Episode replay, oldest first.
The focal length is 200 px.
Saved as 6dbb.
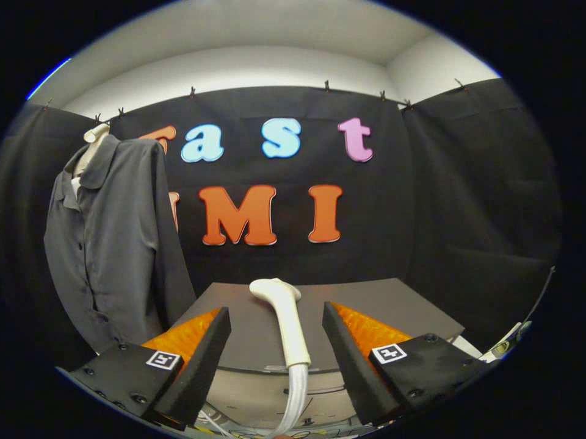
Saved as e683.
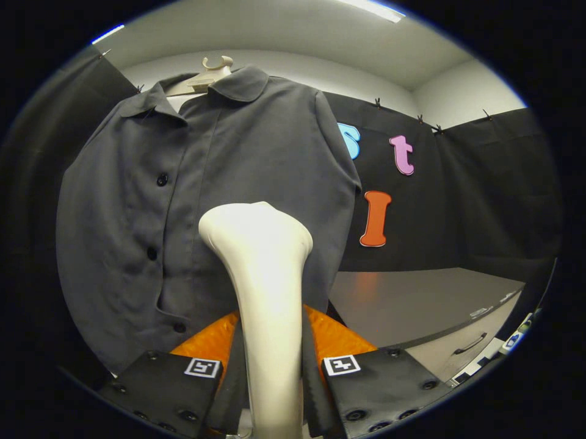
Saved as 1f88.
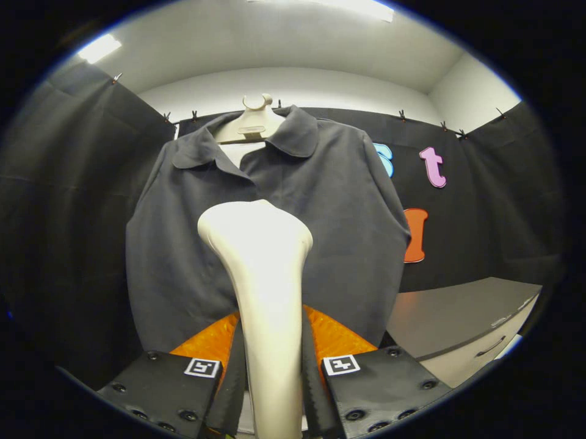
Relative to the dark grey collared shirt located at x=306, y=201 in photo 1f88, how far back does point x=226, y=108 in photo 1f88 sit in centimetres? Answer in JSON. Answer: {"result_cm": 104.2}
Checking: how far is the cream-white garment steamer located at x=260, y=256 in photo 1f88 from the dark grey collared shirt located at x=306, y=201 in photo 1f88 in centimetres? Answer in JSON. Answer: {"result_cm": 17.0}
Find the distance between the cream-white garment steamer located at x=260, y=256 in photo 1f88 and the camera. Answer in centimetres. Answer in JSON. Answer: {"result_cm": 12.4}
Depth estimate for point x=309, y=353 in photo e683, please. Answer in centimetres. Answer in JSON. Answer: {"result_cm": 7.6}
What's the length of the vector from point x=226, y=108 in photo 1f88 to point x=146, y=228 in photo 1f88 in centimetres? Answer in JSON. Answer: {"result_cm": 152.6}
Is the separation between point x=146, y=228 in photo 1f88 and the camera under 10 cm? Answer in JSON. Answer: {"result": false}
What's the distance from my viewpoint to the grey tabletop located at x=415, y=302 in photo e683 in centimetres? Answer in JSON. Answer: {"result_cm": 26.2}
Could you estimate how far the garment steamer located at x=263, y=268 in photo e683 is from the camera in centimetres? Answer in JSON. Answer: {"result_cm": 12.0}
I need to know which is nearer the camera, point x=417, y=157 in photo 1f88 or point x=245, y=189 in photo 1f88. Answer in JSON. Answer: {"result": "point x=245, y=189 in photo 1f88"}
